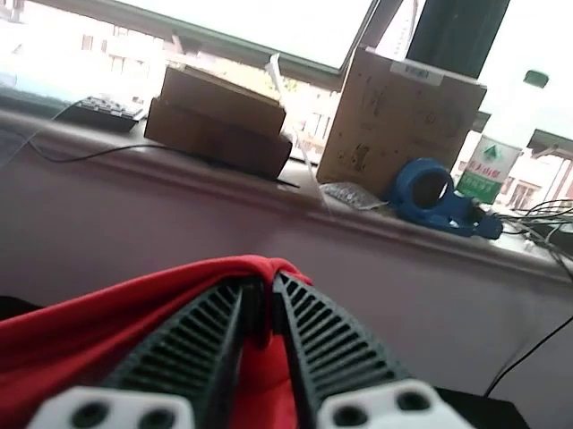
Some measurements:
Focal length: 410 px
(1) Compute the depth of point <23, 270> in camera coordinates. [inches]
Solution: 23.8 in
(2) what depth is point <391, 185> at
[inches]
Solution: 24.5 in
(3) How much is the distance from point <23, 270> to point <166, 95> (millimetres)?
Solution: 344 mm
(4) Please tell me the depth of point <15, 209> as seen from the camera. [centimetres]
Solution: 57.2 cm
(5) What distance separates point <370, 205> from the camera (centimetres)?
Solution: 60.1 cm
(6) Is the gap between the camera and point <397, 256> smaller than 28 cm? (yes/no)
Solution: No
